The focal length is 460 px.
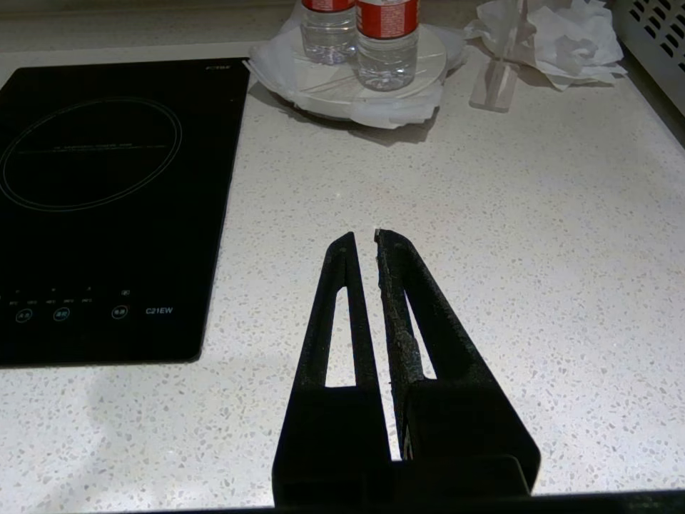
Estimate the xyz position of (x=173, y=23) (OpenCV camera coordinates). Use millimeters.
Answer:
(-229, -315, 619)

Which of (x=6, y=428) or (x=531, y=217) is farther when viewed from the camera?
(x=531, y=217)

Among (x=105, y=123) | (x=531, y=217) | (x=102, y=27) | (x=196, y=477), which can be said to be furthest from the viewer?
(x=102, y=27)

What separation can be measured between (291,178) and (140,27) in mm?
359

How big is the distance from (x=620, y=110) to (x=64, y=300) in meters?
0.599

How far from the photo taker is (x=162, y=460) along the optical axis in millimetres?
297

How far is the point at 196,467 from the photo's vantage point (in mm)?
294

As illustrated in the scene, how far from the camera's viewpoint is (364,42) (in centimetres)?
46.7

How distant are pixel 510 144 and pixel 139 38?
50.8 cm

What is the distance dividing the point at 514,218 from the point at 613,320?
12.0 centimetres

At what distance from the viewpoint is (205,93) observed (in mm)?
553

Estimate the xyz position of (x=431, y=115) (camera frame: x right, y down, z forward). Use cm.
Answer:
(9.2, -14.6, 47.7)

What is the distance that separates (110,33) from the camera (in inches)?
24.58

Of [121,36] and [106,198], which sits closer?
[106,198]

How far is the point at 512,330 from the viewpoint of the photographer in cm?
35.2

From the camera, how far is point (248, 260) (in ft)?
1.307

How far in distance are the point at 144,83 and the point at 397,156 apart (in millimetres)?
335

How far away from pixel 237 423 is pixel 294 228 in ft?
0.589

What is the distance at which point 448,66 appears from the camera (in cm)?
55.6

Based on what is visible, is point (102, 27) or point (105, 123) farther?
point (102, 27)

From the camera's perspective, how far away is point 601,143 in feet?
1.599

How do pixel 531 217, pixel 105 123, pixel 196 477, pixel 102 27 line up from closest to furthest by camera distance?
pixel 196 477 → pixel 531 217 → pixel 105 123 → pixel 102 27

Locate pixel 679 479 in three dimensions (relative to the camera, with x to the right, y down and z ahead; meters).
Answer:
(0.210, 0.138, 0.285)
